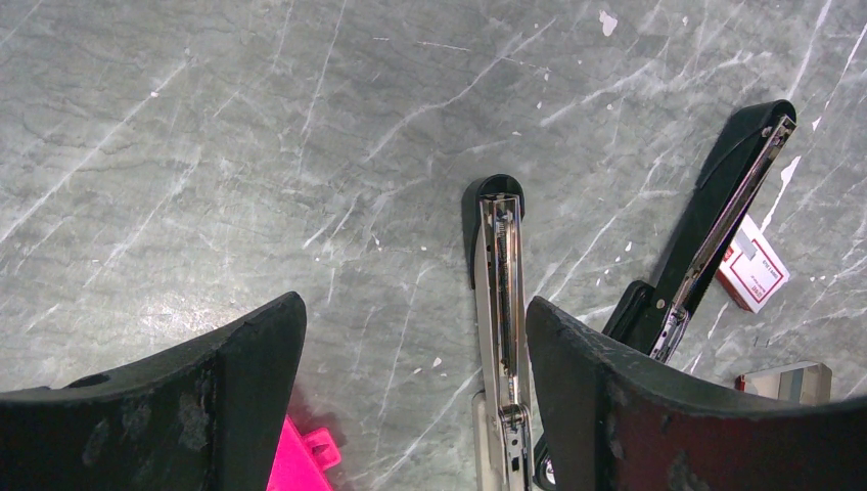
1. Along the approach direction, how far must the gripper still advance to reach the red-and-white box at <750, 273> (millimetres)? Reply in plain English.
Ignoring sideways offset, the red-and-white box at <750, 273> is ahead of the fingertips along the gripper's axis by 100 millimetres.
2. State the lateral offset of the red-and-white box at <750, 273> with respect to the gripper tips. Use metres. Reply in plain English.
Seen from the wrist camera, the red-and-white box at <750, 273> is offset from the fingertips by 0.227 metres to the right.
